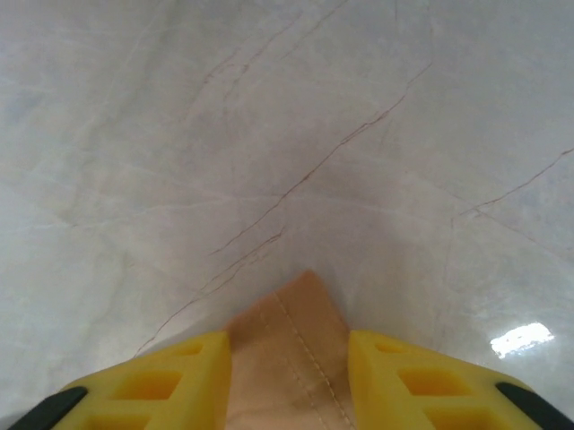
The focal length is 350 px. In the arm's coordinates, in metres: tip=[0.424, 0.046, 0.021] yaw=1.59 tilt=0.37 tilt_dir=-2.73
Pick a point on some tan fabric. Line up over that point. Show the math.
Tan fabric: pixel (290, 384)
Where the gripper would land: (291, 337)
Gap right in the image ≈ 0.000 m
Gap up in the image ≈ -0.015 m
Image right, in the arm's axes = (cos(yaw), sin(yaw)) = (cos(1.59), sin(1.59)) = (-0.019, 1.000)
Image up, in the arm's axes = (-sin(yaw), cos(yaw)) = (-1.000, -0.019)
Move = gap right · image right + gap up · image up = 0.000 · (-0.019, 1.000) + (-0.015) · (-1.000, -0.019) = (0.015, 0.000) m
Goal = tip + move = (0.424, 0.046) + (0.015, 0.000) = (0.439, 0.046) m
Length of the move = √(0.015² + 0.000²) = 0.015 m
Lined up already (within 0.02 m)? 0.015 < 0.02, so yes
